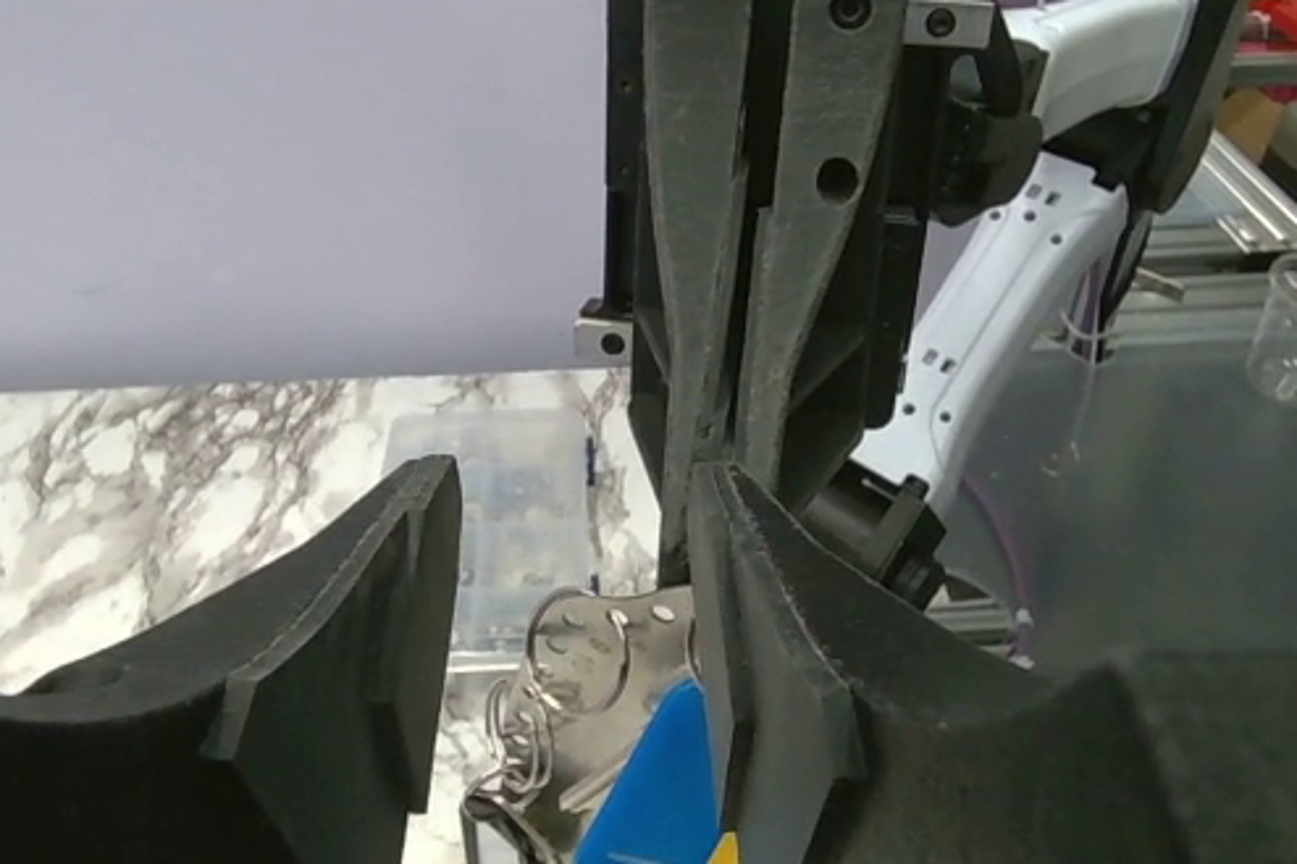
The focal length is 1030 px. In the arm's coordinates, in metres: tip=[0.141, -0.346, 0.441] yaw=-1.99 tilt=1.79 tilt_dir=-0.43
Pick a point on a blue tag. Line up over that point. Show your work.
Blue tag: pixel (644, 854)
Spot straight below the gripper: below the picture
Error right in the picture ≈ 0.007 m
Error up in the picture ≈ -0.026 m (measured in the arm's xy plane; from this camera angle, the point appears above the landing spot)
Picture right, in the arm's axes = (cos(yaw), sin(yaw)) = (cos(-1.99), sin(-1.99)) = (-0.407, -0.913)
Picture up, in the arm's axes = (-sin(yaw), cos(yaw)) = (0.913, -0.407)
Move = error right · picture right + error up · picture up = 0.007 · (-0.407, -0.913) + (-0.026) · (0.913, -0.407) = (-0.027, 0.004) m
New position = tip + move = (0.141, -0.346) + (-0.027, 0.004) = (0.114, -0.342) m
Length of the move = √((-0.027)² + 0.004²) = 0.027 m
Lined up before the move (within 0.02 m)? 0.027 ≥ 0.02, so no
